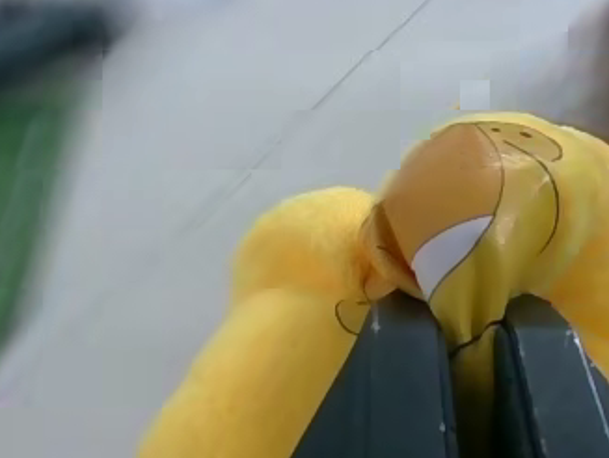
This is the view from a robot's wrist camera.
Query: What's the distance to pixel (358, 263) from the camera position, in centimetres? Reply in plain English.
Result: In this image, the depth of pixel (358, 263) is roughly 10 cm.
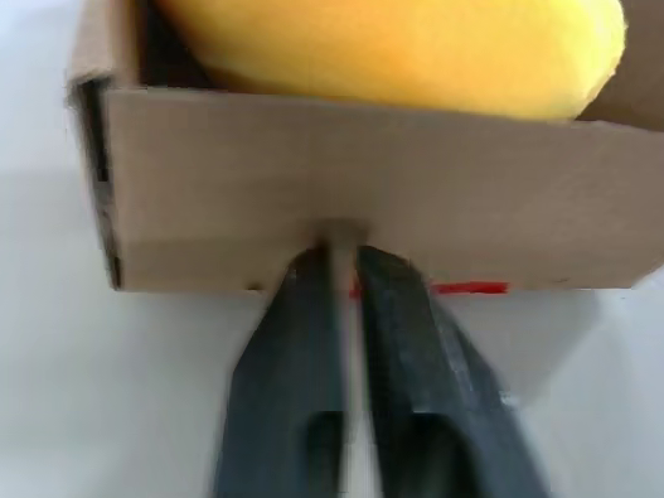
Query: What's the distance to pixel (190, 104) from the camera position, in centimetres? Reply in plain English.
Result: In this image, the depth of pixel (190, 104) is roughly 6 cm.
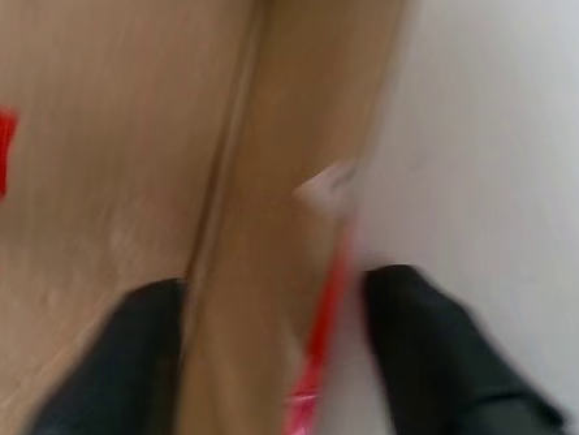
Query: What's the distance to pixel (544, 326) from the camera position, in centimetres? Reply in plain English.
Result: In this image, the depth of pixel (544, 326) is roughly 9 cm.
